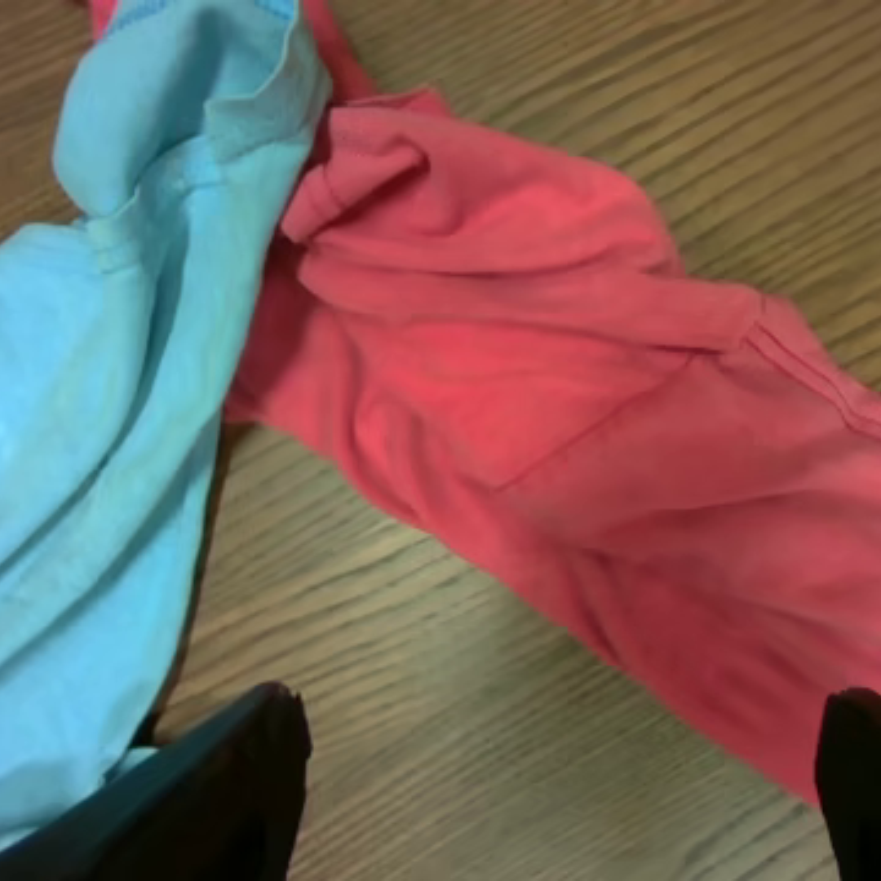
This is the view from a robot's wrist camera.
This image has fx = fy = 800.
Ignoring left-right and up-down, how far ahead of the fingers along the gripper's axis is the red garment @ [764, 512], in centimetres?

about 19.1 cm

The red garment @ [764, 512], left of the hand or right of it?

right

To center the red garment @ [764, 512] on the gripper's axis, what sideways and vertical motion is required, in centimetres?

right 7.6 cm, down 8.0 cm

